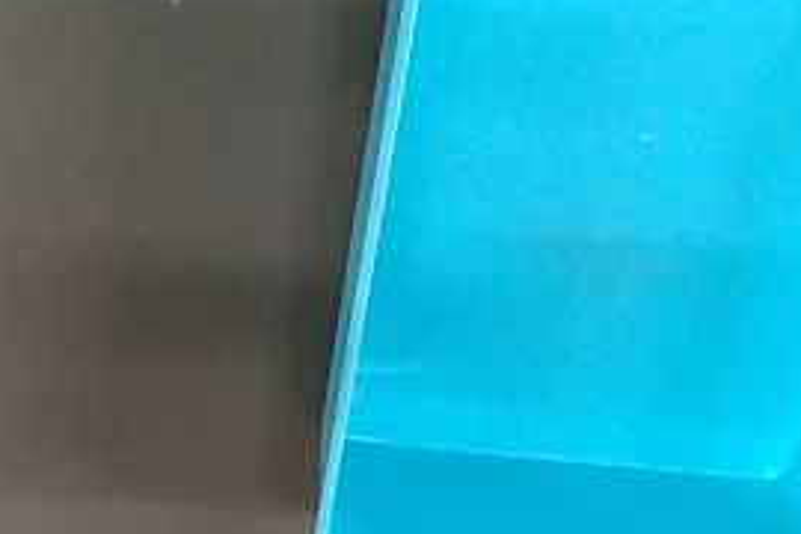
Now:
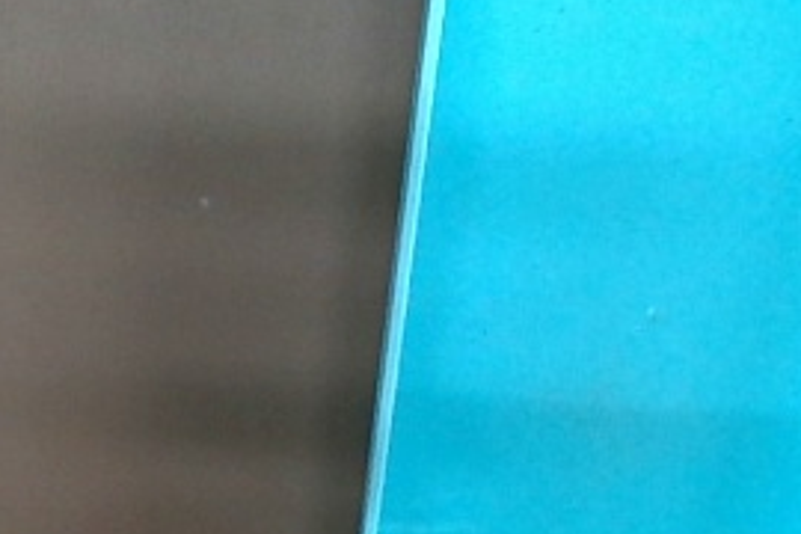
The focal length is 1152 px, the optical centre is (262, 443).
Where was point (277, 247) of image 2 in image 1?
[252, 57]
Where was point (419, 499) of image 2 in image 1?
[393, 335]
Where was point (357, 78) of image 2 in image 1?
out of view
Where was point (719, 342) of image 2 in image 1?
[713, 174]
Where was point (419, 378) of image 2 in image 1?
[399, 205]
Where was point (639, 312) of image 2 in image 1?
[632, 139]
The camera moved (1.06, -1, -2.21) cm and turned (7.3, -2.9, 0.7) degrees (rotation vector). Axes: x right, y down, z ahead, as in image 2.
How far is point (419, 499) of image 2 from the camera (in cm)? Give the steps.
Match in image 1: (393, 335)
Lens distortion: small
Corrected for the turn = (393, 335) rotated by (-7.3, 2.9, -0.7) degrees = (451, 480)
Disparity in x = 451 − 419 = 32 px
Pixels from centre = 451 − 262 = 189 px
Depth = (focal length × move right − pixels from centre × move ahead) / disparity = (1152 × 1.06 − 189 × (-2.21)) / 32 = (1221.12 − (-417.69)) / 32 = 1638.81 / 32 = 51.2 cm
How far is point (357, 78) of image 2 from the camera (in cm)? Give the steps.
Match in image 1: out of view, so can't triangulate
Depth by eye ≈ 44.4 cm
